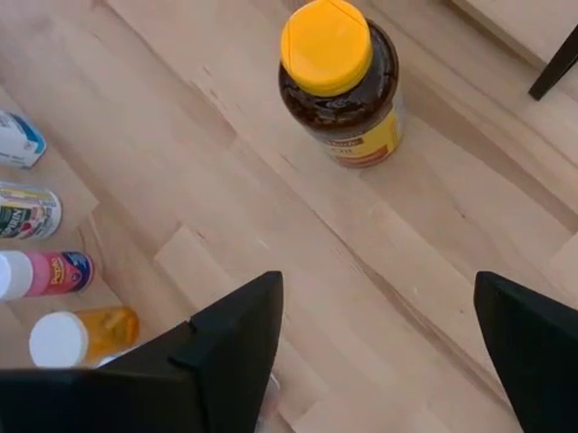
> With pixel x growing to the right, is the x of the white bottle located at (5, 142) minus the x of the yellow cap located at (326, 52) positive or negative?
negative
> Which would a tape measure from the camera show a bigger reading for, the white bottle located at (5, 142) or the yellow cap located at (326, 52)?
the white bottle
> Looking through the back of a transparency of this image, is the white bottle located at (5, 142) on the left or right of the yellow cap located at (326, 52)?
right
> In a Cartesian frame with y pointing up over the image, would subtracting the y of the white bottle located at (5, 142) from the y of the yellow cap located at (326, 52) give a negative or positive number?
positive
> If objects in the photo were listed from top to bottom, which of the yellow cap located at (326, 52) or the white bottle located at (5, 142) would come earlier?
the yellow cap
